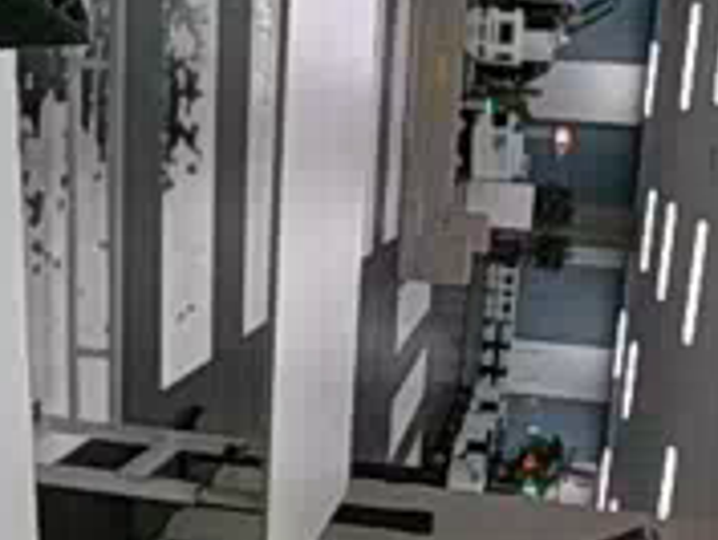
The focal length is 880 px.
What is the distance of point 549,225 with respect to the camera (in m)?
11.238

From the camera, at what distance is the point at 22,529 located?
71.4cm

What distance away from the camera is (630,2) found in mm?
10662

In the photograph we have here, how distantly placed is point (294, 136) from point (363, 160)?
0.499 meters

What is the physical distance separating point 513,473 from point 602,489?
160.6 cm

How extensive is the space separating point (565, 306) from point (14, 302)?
1130.2cm

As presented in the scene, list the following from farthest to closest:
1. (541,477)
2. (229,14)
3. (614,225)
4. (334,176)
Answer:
(614,225)
(541,477)
(229,14)
(334,176)

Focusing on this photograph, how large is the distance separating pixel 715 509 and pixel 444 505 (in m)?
4.001

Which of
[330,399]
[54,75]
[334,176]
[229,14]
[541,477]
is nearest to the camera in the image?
[334,176]

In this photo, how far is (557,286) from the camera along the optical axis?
11.569 metres

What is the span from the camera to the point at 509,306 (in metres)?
11.687

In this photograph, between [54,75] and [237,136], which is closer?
[54,75]

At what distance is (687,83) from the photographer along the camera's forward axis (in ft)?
28.638

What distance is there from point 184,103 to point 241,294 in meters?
0.882

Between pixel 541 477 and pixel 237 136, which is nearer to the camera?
pixel 237 136

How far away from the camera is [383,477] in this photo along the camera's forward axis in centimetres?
297.9

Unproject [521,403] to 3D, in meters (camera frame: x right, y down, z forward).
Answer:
(2.210, 1.822, 11.752)

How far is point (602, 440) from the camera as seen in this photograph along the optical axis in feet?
37.853

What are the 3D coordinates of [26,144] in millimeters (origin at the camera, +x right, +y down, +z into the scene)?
(-716, -270, 1969)

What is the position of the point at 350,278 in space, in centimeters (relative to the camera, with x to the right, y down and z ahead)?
(-1.3, 1.9, 183.6)

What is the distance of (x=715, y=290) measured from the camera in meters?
6.976

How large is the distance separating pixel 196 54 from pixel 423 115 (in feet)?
13.539

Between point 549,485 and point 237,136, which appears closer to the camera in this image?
point 237,136
